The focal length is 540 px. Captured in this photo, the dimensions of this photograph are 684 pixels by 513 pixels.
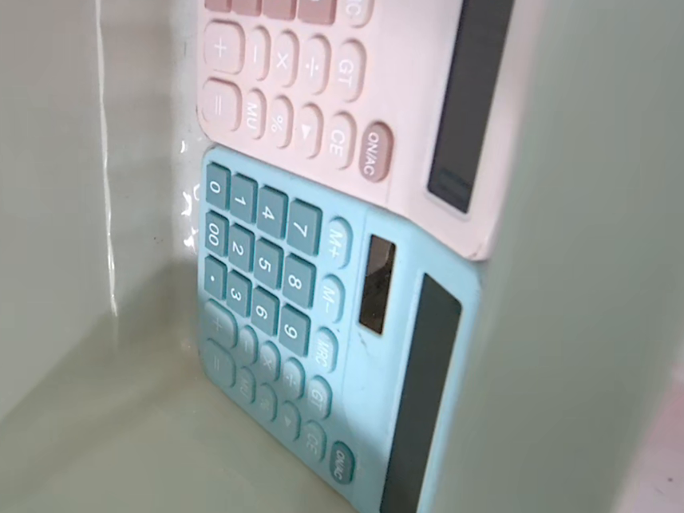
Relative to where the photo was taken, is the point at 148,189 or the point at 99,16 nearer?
the point at 99,16

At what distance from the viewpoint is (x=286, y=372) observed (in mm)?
241

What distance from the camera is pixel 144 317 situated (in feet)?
0.868

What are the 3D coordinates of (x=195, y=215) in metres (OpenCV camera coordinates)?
(-0.074, -0.019, 0.257)

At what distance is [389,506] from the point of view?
0.224 metres

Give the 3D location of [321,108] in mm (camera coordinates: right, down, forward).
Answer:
(-9, -50, 193)

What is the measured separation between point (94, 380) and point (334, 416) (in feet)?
0.384

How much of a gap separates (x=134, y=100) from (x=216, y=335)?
0.114 meters

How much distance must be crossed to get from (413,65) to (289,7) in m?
0.052

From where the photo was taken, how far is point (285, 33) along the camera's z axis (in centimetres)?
19.3

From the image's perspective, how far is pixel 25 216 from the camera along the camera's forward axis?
0.663ft

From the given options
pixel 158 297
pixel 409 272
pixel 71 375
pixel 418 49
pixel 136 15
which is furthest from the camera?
pixel 158 297

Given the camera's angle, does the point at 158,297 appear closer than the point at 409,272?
No

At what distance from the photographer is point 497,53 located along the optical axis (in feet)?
0.505

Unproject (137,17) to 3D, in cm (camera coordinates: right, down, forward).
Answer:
(-8.9, -9.7, 21.5)

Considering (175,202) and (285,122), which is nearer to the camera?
(285,122)

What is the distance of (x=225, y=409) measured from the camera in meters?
0.267

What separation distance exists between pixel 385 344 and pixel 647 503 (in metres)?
0.090

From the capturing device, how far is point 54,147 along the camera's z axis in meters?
0.204

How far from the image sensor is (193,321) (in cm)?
27.7

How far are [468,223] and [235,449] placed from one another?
149mm

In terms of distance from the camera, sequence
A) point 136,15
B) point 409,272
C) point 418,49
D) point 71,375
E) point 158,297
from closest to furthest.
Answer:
point 418,49 < point 409,272 < point 136,15 < point 71,375 < point 158,297

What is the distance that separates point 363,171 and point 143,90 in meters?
0.112
